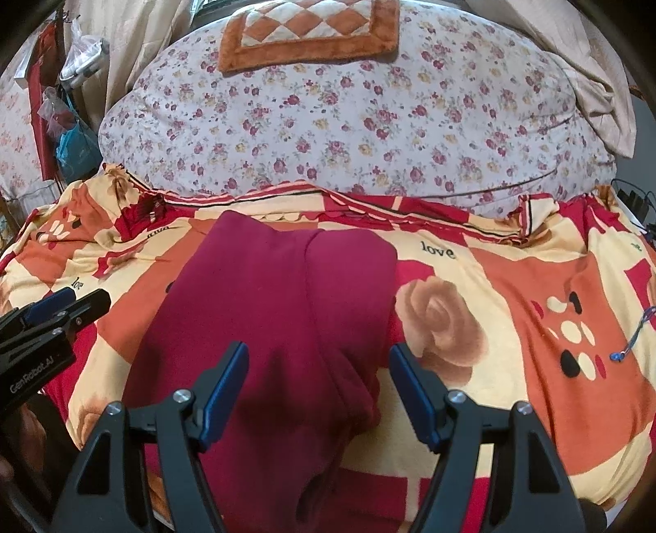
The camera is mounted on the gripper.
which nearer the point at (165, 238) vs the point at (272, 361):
the point at (272, 361)
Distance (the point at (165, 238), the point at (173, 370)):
327 mm
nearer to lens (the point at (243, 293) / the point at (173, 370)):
the point at (173, 370)
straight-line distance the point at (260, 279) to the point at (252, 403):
98 mm
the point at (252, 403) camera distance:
128 mm
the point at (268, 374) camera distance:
141 mm
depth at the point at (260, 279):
195 mm
